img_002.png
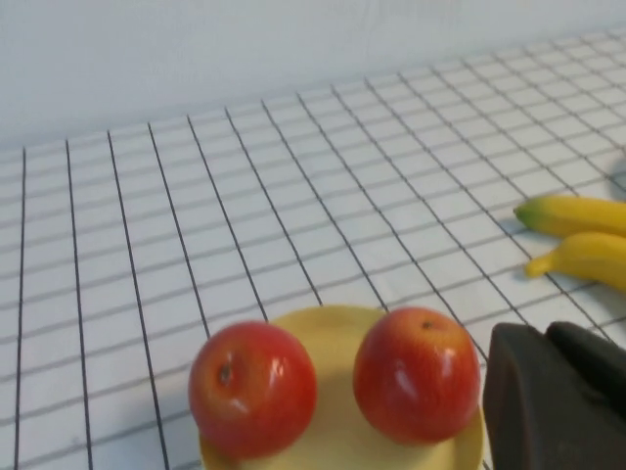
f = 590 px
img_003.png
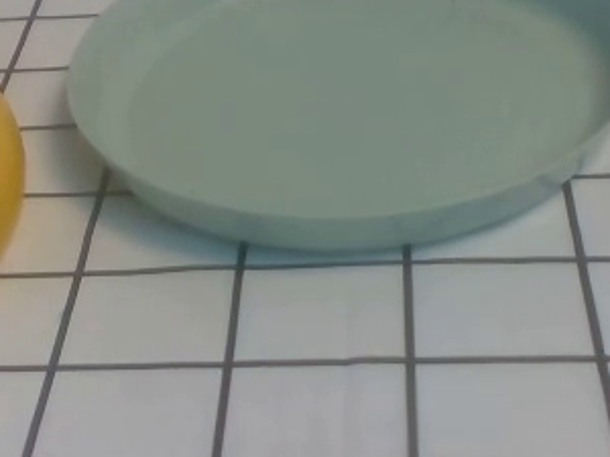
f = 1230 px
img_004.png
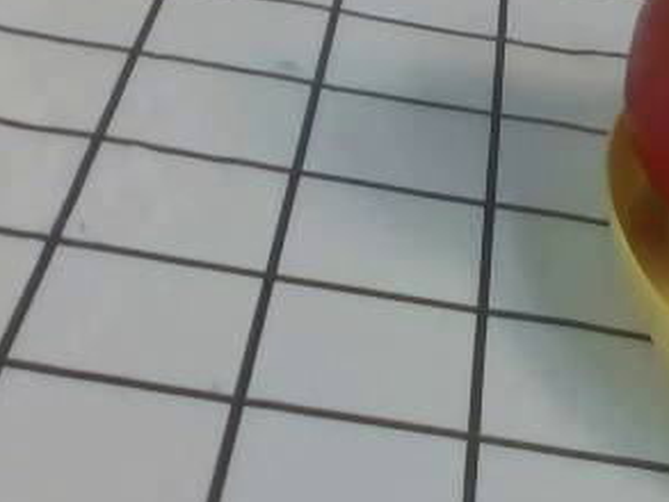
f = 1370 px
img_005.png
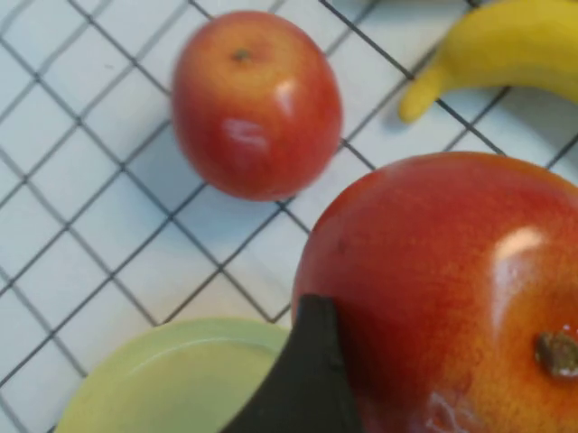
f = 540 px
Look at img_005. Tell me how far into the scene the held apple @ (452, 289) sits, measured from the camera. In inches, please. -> 3.4in
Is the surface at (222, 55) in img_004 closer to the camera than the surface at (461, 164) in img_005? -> no
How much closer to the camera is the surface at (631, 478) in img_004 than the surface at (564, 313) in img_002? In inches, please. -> 7.6in
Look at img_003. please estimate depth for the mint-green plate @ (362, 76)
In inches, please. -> 18.7in
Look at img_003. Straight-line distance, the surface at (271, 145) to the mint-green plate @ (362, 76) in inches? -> 2.2in
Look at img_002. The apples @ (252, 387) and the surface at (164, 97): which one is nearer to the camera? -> the apples @ (252, 387)
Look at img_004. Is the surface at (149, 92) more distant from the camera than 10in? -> yes
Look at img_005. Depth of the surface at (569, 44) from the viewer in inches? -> 8.5in
